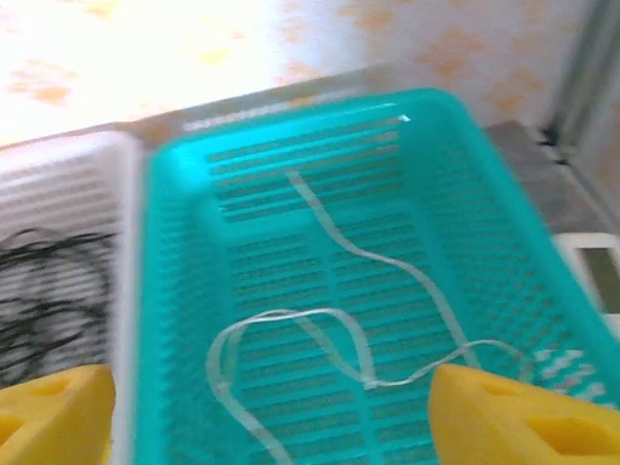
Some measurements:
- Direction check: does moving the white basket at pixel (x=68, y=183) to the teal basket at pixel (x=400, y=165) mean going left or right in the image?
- Right.
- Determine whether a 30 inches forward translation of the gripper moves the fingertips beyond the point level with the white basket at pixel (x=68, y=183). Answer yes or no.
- Yes.
